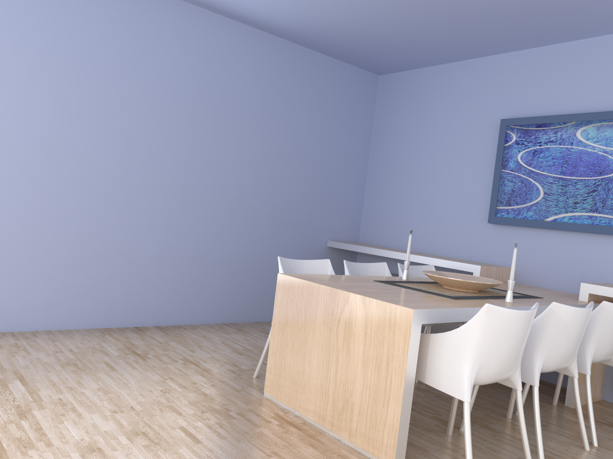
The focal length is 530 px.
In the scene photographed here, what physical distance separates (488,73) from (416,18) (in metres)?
1.04

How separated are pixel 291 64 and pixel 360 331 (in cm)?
330

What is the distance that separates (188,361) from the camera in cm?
357

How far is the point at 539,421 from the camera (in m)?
2.59

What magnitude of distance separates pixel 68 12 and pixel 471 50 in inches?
129

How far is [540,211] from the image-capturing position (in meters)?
4.23

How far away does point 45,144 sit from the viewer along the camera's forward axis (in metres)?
3.79

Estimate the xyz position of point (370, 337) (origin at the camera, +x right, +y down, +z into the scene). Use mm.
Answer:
(300, 504, 2475)

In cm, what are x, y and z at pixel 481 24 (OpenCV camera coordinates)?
(135, -159, 409)

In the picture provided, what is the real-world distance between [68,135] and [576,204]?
12.5 feet

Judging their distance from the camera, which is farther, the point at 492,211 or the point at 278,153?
the point at 278,153

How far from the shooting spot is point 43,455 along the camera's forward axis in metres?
2.10

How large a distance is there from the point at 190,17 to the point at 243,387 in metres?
3.02

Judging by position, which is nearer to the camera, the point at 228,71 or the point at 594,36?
the point at 594,36

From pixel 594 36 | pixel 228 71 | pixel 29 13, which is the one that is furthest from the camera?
pixel 228 71

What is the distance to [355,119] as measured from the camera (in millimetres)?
5668

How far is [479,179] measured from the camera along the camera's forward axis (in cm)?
476

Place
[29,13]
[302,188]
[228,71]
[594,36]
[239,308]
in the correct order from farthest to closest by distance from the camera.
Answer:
[302,188], [239,308], [228,71], [594,36], [29,13]

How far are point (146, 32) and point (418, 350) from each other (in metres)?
3.25

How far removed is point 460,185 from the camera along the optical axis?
4.92 metres

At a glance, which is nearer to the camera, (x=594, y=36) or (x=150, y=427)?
(x=150, y=427)

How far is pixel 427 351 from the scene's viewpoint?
2414 millimetres

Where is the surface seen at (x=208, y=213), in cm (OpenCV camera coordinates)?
(-86, -14, 466)
